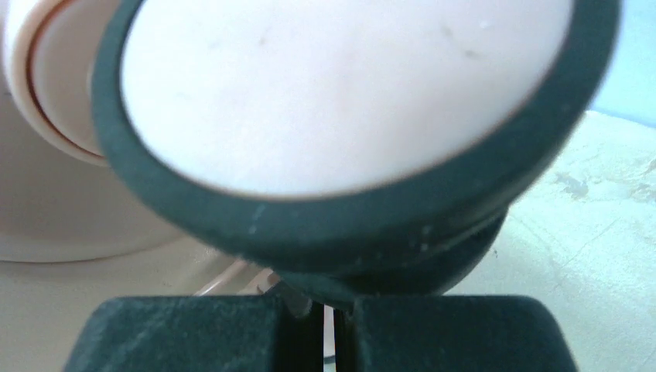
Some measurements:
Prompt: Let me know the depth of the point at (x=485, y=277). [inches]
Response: Around 8.9in.

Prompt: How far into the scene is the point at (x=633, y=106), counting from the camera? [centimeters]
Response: I'd say 24.5cm.

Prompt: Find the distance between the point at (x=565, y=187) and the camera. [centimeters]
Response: Approximately 24.1cm.

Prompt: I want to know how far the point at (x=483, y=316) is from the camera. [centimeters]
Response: 3.3cm from the camera.

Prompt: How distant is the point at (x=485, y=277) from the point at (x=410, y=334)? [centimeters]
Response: Best guess: 22.0cm.

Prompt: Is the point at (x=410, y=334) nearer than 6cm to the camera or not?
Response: Yes

